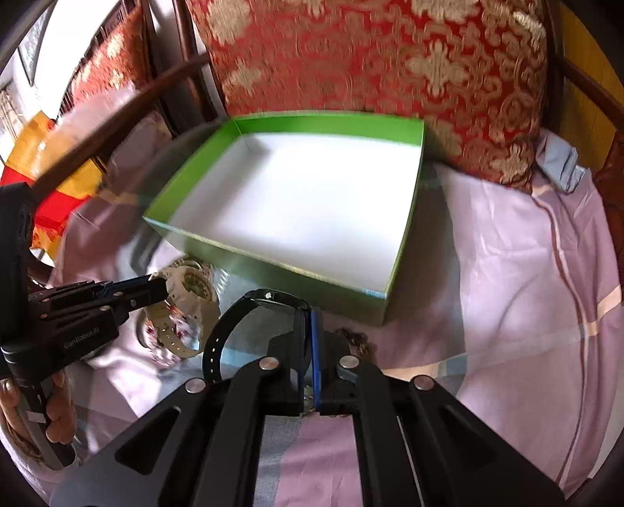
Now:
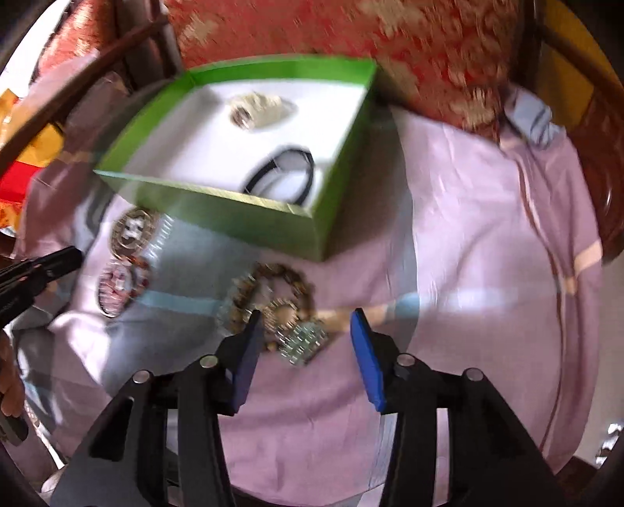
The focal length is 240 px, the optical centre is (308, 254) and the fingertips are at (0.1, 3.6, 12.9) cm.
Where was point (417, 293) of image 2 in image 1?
[465, 352]
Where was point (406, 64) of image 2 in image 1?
[450, 122]
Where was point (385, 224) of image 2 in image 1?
[436, 289]
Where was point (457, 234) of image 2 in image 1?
[499, 294]
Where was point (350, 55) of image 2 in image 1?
[398, 113]
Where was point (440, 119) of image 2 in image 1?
[479, 175]
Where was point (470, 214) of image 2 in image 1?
[509, 275]
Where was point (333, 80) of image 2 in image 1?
[384, 139]
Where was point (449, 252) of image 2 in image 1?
[492, 312]
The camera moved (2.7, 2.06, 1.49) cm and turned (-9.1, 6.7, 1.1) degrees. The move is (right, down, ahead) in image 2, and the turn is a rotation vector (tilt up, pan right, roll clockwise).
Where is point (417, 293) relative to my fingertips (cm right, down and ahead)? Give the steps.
Match in image 1: (465, 352)
Lens distortion: too large to triangulate
Estimated depth ≈ 14.2 cm
Right of the camera ≈ 7.0 cm
Down from the camera ≈ 2.5 cm
From the fingertips = (right, down, depth) − fingertips = (7.0, 2.5, 14.2) − (0.1, 3.6, 12.9) = (6.9, -1.1, 1.3) cm
Is that point where the fingertips would close? no
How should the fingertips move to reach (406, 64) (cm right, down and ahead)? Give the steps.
Match in image 1: (450, 122)
Lens distortion: too large to triangulate
Estimated depth ≈ 16.8 cm
Right of the camera ≈ 9.7 cm
Down from the camera ≈ -18.9 cm
From the fingertips = (right, down, depth) − fingertips = (9.7, -18.9, 16.8) − (0.1, 3.6, 12.9) = (9.6, -22.5, 3.9) cm
Is that point where the fingertips would close? no
